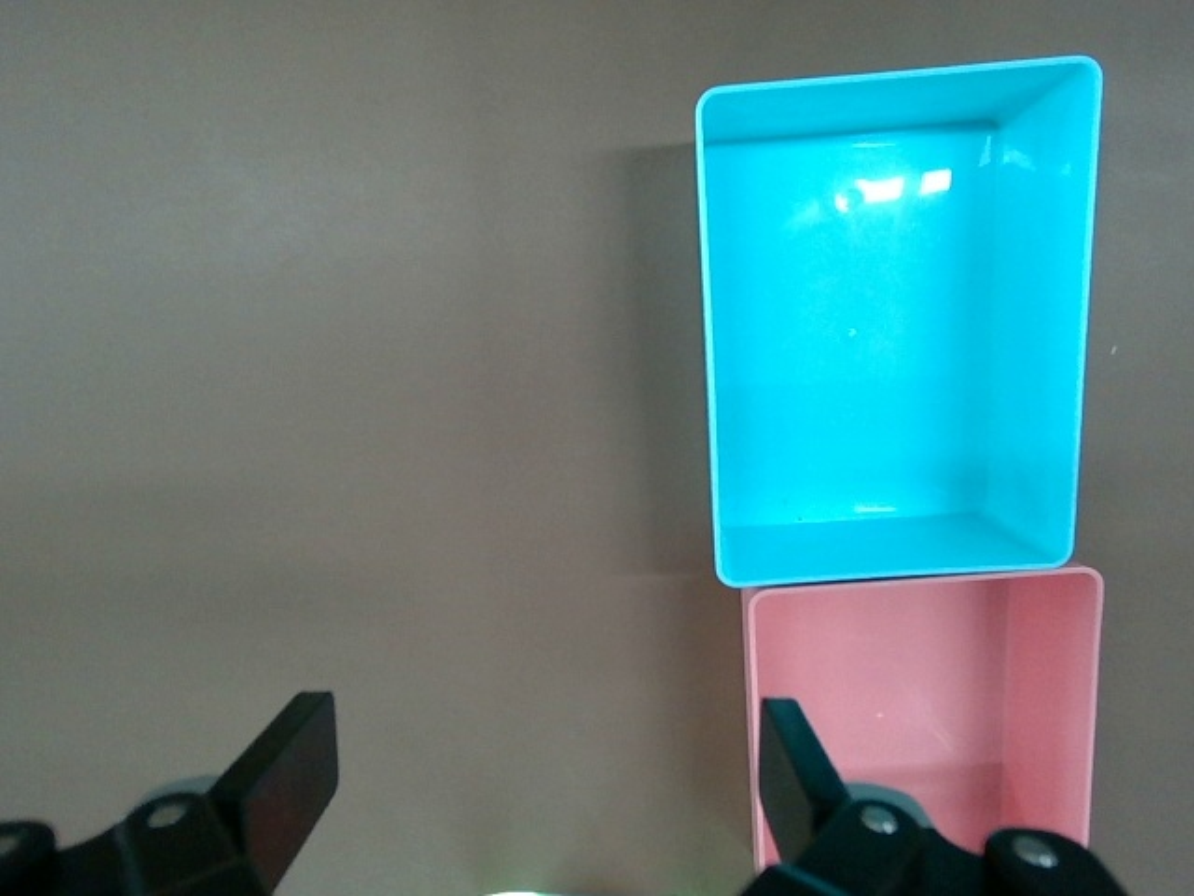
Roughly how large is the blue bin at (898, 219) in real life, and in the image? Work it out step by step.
Real size ≈ 32.4 cm
Opposite edges: (896, 73), (919, 574)
Size in the image = √((919 - 896)² + (574 - 73)²) = 502 px
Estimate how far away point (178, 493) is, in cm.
60.3
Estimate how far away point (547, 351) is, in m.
0.569
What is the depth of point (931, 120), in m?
0.517
